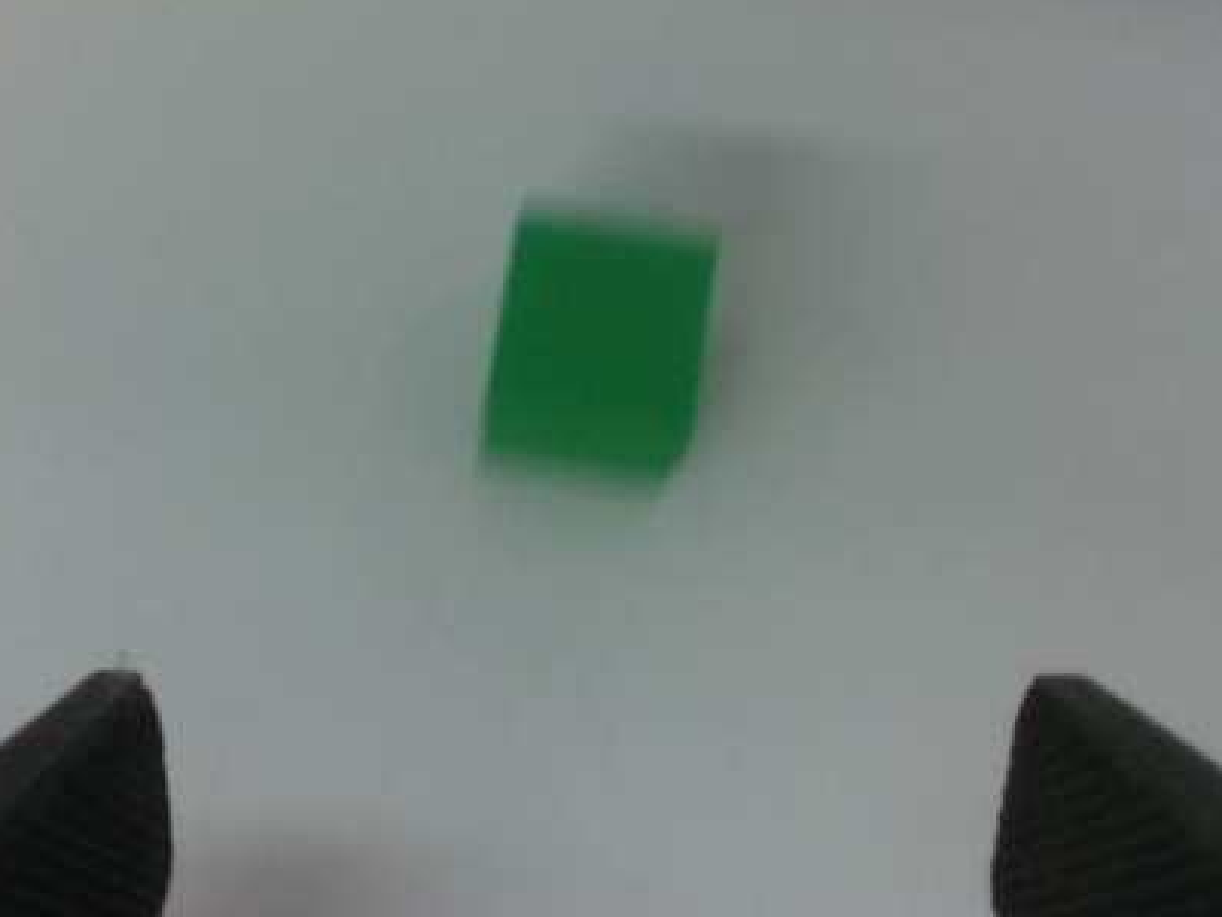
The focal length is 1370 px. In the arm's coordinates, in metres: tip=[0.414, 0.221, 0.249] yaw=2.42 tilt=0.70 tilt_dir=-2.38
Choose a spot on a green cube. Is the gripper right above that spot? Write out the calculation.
Green cube: pixel (607, 293)
Spot straight below the gripper: (464, 873)
Gap right in the picture ≈ 0.029 m
Gap up in the picture ≈ 0.128 m
Picture right, in the arm's axes = (cos(yaw), sin(yaw)) = (cos(2.42), sin(2.42)) = (-0.751, 0.661)
Picture up, in the arm's axes = (-sin(yaw), cos(yaw)) = (-0.661, -0.751)
Move = gap right × picture right + gap up × picture up = 0.029 × (-0.751, 0.661) + 0.128 × (-0.661, -0.751) = (-0.106, -0.077) m
New position = tip + move = (0.414, 0.221) + (-0.106, -0.077) = (0.308, 0.144) m
Length of the move = √((-0.106)² + (-0.077)²) = 0.131 m
Lined up (within 0.02 m)? 0.131 ≥ 0.02, so no
